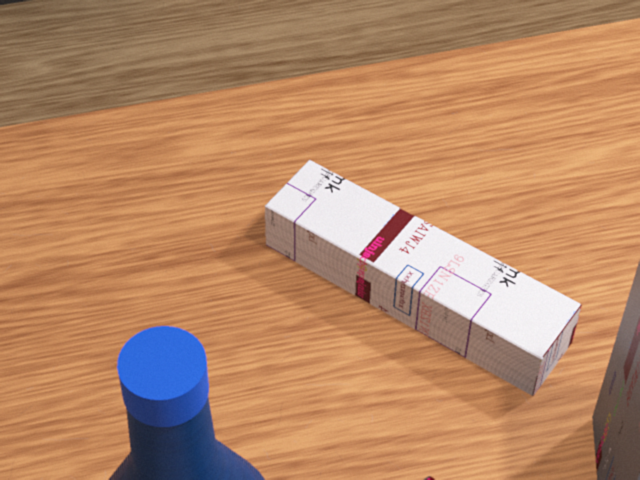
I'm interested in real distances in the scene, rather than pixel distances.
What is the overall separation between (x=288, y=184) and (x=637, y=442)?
289 millimetres

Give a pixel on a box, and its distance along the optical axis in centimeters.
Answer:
(422, 276), 82.7 centimeters

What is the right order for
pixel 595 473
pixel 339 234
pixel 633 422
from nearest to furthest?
pixel 633 422 → pixel 595 473 → pixel 339 234

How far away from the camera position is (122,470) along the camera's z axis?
1.748ft

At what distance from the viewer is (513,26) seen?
2.42 metres

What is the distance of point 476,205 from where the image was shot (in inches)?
36.00

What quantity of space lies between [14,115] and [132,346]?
6.102 feet

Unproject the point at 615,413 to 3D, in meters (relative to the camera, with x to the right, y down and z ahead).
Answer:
(0.156, 0.091, 0.741)

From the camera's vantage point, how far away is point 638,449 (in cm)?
67.8

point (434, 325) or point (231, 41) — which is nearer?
point (434, 325)

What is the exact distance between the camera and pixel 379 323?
2.802 ft

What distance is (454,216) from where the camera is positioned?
90.8 centimetres

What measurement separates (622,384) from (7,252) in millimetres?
393

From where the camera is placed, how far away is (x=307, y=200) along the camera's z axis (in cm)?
86.3

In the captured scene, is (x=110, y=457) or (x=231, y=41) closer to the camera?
(x=110, y=457)

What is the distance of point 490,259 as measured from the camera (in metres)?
0.84

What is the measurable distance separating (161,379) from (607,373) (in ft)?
1.21

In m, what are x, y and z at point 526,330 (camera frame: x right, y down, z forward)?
(0.118, 0.052, 0.803)
